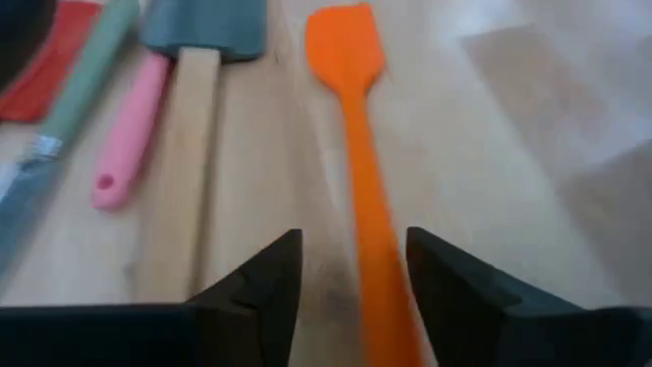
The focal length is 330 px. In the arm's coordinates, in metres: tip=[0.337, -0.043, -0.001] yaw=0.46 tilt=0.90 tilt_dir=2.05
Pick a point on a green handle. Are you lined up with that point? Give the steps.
Green handle: pixel (62, 125)
Where the gripper would land if it went straight down: (357, 251)
Offset right in the image ≈ -0.130 m
Offset up in the image ≈ 0.061 m
Image right, in the arm's axes = (cos(yaw), sin(yaw)) = (cos(0.46), sin(0.46)) = (0.896, 0.444)
Image up, in the arm's axes = (-sin(yaw), cos(yaw)) = (-0.444, 0.896)
Move = offset right * image right + offset up * image up = -0.130 * (0.896, 0.444) + 0.061 * (-0.444, 0.896) = (-0.144, -0.003) m
New position = tip + move = (0.337, -0.043) + (-0.144, -0.003) = (0.193, -0.046) m
Distance to move = sqrt((-0.144)^2 + (-0.003)^2) = 0.144 m
Lined up (within 0.02 m)? 0.144 >= 0.02, so no
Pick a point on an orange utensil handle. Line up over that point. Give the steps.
Orange utensil handle: pixel (392, 345)
Where the gripper would land if it went straight down: (357, 251)
Offset right in the image ≈ 0.009 m
Offset up in the image ≈ -0.029 m
Image right, in the arm's axes = (cos(yaw), sin(yaw)) = (cos(0.46), sin(0.46)) = (0.896, 0.444)
Image up, in the arm's axes = (-sin(yaw), cos(yaw)) = (-0.444, 0.896)
Move = offset right * image right + offset up * image up = 0.009 * (0.896, 0.444) + (-0.029) * (-0.444, 0.896) = (0.021, -0.022) m
New position = tip + move = (0.337, -0.043) + (0.021, -0.022) = (0.358, -0.065) m
Distance to move = sqrt(0.021^2 + (-0.022)^2) = 0.030 m
Lined up before moving (within 0.02 m)? 0.030 >= 0.02, so no
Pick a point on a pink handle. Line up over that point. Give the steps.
Pink handle: pixel (118, 164)
Where the gripper would land if it went straight down: (357, 251)
Offset right in the image ≈ -0.098 m
Offset up in the image ≈ 0.039 m
Image right, in the arm's axes = (cos(yaw), sin(yaw)) = (cos(0.46), sin(0.46)) = (0.896, 0.444)
Image up, in the arm's axes = (-sin(yaw), cos(yaw)) = (-0.444, 0.896)
Move = offset right * image right + offset up * image up = -0.098 * (0.896, 0.444) + 0.039 * (-0.444, 0.896) = (-0.105, -0.009) m
New position = tip + move = (0.337, -0.043) + (-0.105, -0.009) = (0.232, -0.052) m
Distance to move = sqrt((-0.105)^2 + (-0.009)^2) = 0.105 m
Lined up before moving (within 0.02 m)? 0.105 >= 0.02, so no
